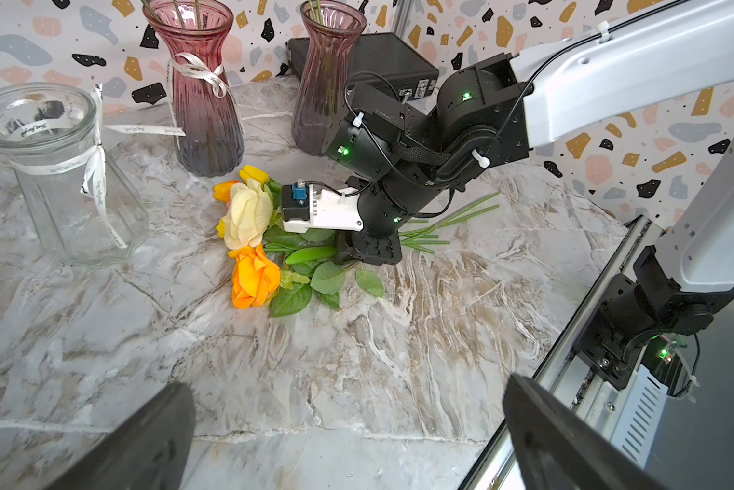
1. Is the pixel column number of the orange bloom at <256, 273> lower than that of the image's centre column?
yes
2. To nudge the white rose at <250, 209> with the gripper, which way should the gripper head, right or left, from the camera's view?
left
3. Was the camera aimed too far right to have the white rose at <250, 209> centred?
yes
